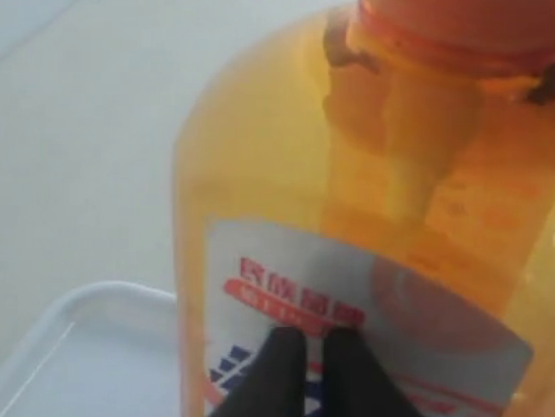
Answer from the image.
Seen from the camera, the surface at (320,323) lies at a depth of 12.0 centimeters.
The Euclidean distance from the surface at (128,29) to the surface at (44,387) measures 33.3 centimeters.
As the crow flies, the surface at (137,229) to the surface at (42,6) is 26.1 centimeters.
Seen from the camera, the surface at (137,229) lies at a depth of 39.2 centimeters.
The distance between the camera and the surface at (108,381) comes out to 31.9 centimeters.
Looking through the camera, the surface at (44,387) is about 31.7 centimeters away.
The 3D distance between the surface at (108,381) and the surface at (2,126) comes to 22.1 centimeters.
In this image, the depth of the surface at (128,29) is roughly 56.3 centimeters.
